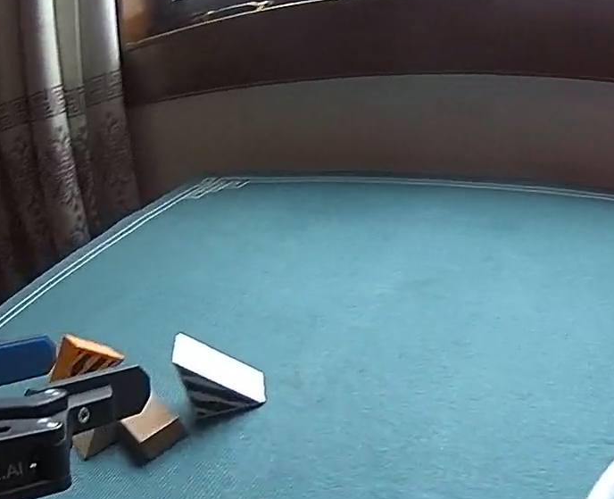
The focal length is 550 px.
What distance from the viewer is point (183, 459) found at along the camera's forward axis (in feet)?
0.918

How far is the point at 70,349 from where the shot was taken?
1.188ft

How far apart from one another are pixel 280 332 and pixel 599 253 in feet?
0.879

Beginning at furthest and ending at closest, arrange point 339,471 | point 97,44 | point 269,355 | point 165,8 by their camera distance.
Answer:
point 165,8, point 97,44, point 269,355, point 339,471

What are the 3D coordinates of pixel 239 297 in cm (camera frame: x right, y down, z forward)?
(-5.5, 3.7, 44.0)

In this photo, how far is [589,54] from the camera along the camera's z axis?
0.557m

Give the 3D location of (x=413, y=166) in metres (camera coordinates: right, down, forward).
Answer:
(0.136, -0.111, 0.715)

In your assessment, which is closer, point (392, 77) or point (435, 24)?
point (435, 24)

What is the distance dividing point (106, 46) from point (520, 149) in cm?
71.1

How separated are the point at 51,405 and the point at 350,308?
265 mm

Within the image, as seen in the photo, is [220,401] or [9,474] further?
[220,401]

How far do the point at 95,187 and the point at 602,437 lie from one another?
3.060 feet

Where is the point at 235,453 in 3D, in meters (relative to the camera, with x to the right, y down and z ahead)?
(-0.042, 0.104, 0.276)

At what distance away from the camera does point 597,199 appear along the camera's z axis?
53.1 cm

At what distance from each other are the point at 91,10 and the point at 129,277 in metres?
0.597

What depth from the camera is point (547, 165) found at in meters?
0.622

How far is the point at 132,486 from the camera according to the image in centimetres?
26.7

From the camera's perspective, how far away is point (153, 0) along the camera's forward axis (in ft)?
3.090

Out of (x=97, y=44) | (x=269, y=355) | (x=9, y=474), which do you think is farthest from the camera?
(x=97, y=44)

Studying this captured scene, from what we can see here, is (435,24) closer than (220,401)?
No

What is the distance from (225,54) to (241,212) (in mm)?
322

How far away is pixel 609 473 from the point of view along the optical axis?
0.175m

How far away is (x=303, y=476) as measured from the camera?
253 millimetres
